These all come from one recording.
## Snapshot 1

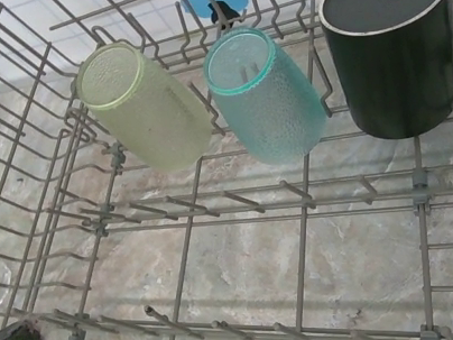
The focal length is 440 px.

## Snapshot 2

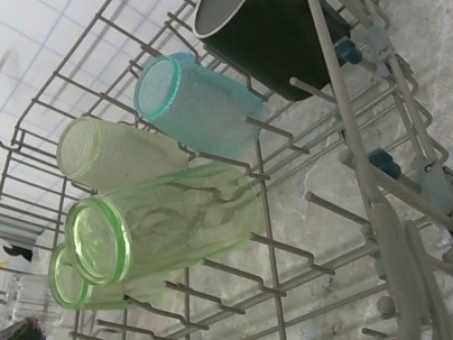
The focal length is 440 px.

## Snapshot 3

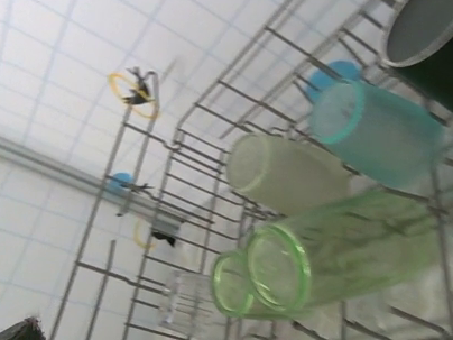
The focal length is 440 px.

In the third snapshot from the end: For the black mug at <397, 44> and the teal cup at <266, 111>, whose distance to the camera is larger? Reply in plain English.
The teal cup is further away.
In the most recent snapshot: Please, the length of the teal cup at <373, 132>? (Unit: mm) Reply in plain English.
Looks like 111 mm.
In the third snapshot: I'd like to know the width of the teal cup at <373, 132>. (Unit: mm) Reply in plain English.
About 67 mm, judging by the image.
